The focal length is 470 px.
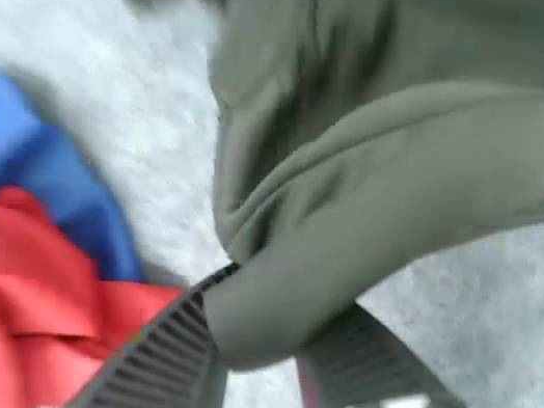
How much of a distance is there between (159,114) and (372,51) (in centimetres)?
11.0

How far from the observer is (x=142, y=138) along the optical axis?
0.244m

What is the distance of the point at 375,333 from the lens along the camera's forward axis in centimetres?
10.0

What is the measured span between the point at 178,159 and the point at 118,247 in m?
0.055

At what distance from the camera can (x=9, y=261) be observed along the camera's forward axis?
0.589 ft

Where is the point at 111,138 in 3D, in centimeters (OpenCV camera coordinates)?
(-8.3, -3.4, 24.6)

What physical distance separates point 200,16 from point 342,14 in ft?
0.231

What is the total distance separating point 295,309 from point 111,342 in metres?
0.146

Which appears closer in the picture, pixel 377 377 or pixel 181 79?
pixel 377 377

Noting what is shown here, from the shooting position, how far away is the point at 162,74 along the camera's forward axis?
0.234 meters

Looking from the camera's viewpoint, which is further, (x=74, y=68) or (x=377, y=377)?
(x=74, y=68)

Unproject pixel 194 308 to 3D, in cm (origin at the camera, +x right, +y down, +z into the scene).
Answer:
(-1.8, 2.4, 11.1)

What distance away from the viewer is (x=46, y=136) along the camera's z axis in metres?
0.236

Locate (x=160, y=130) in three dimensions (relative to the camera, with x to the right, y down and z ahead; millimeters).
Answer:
(-57, -38, 242)

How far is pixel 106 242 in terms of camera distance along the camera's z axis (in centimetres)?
24.8

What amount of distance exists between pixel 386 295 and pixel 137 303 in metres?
0.129

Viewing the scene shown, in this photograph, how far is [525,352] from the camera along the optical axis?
0.807 feet

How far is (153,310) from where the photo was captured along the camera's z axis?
0.791 feet

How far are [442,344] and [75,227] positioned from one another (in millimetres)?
204

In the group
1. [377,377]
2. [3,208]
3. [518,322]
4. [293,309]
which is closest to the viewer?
[377,377]

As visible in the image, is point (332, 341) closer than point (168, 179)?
Yes

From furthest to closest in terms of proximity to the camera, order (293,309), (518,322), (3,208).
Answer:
1. (518,322)
2. (3,208)
3. (293,309)

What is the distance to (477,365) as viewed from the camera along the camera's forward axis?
0.823 feet
